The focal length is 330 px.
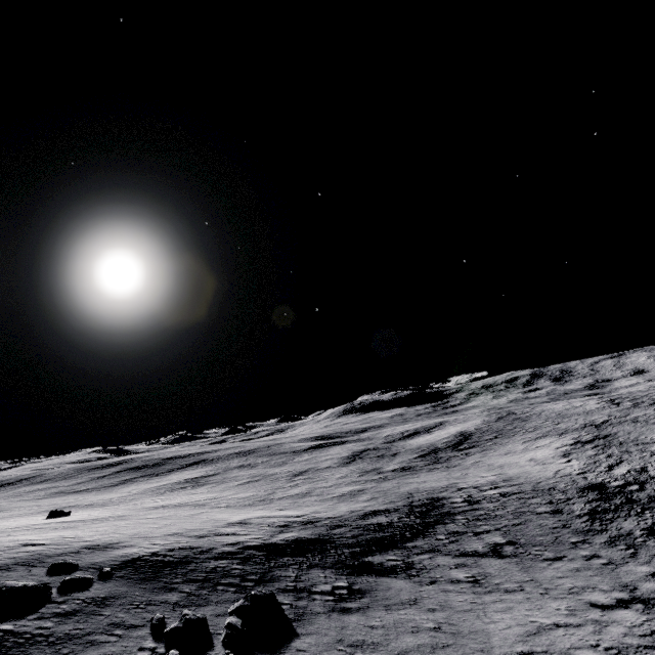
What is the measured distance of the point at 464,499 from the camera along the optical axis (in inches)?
1099

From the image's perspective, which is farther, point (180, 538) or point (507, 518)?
point (507, 518)

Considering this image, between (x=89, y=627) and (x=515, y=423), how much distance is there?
66652 millimetres

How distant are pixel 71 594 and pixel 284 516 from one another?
16.2m

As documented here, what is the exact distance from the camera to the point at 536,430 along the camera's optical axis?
52.9 metres

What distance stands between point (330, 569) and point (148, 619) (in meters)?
8.56

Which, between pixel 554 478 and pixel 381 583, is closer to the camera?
pixel 381 583

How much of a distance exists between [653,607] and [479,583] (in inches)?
249

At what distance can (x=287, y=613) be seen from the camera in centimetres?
1248

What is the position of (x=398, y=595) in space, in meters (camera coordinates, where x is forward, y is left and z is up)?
(14.35, -3.12, -11.73)

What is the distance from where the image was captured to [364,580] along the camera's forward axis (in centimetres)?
1559

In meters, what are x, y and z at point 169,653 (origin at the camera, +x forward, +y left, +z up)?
(9.58, 4.62, -9.53)

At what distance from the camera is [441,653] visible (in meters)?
10.6

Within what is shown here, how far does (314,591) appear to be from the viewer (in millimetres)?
14320

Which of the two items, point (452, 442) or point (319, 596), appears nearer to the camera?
point (319, 596)

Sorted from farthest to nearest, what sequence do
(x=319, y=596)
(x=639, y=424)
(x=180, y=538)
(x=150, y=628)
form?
(x=639, y=424) → (x=180, y=538) → (x=319, y=596) → (x=150, y=628)

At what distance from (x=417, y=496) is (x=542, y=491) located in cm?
1038

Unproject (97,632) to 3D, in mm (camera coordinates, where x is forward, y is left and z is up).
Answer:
(10453, 7334, -9751)

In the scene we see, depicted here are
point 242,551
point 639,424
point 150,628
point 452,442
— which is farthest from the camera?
point 452,442

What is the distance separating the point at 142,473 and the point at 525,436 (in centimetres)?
7911

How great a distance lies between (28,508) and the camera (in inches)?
1921

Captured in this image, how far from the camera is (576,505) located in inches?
944

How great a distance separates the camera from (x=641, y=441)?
3731 cm
